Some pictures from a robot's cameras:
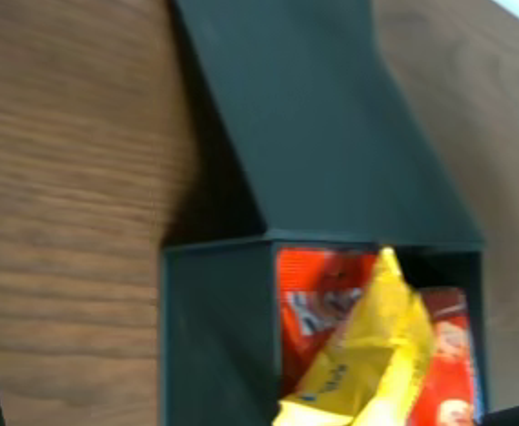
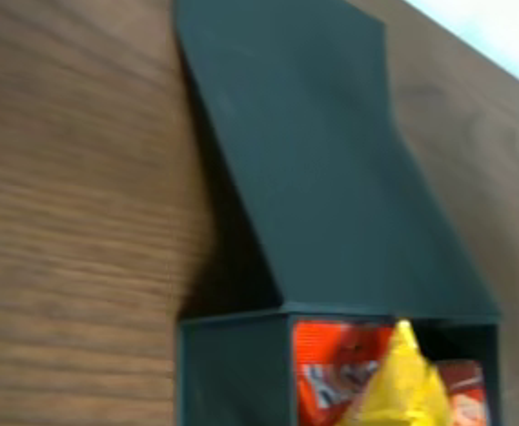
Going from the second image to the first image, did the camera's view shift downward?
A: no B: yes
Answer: B
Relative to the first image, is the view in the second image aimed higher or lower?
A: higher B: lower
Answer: A
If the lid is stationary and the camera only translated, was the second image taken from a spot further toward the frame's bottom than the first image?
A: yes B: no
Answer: B
